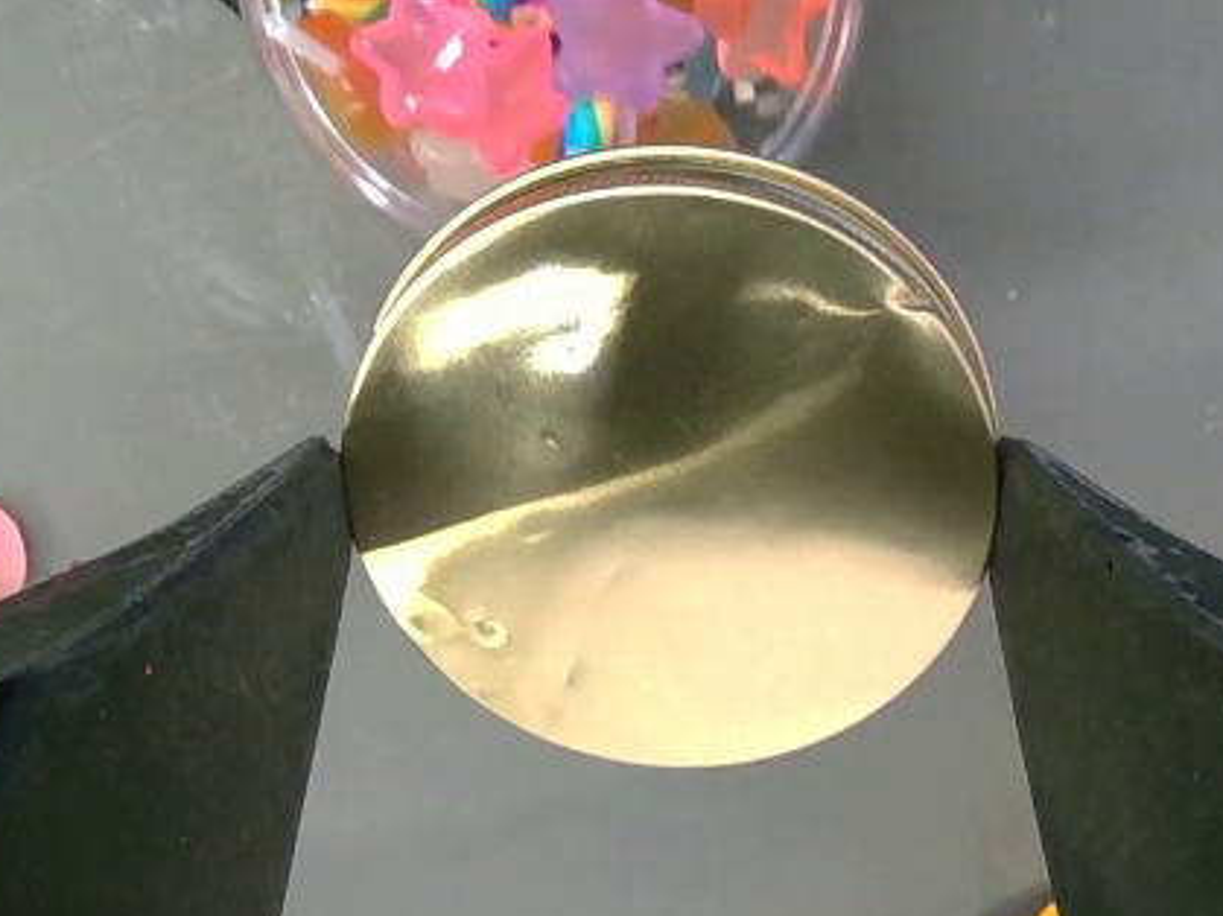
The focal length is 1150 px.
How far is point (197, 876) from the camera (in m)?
0.098
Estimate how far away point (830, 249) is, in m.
0.128
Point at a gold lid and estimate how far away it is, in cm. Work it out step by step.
Pixel: (666, 447)
Opposite edges: (342, 445), (993, 468)
Span in pixels = sqrt((993 - 342)^2 + (468 - 445)^2) = 651 px
Real span ≈ 7.8 cm
Depth = focal length * real span / span in pixels = 1150 * 7.8 / 651 = 13.8 cm
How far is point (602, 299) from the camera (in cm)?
12.9
